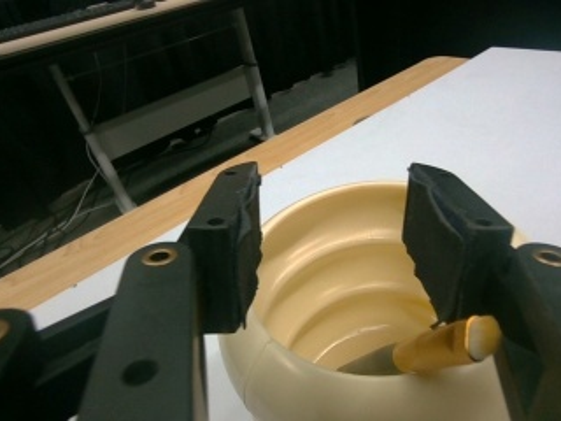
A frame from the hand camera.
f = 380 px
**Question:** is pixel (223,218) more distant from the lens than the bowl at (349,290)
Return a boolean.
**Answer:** False

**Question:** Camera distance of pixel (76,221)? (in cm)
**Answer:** 170

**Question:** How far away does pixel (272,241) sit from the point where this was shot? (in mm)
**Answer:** 144

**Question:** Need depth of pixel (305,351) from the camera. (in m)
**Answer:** 0.18

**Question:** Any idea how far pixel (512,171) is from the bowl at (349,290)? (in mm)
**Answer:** 211

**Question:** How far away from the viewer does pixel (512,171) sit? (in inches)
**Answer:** 12

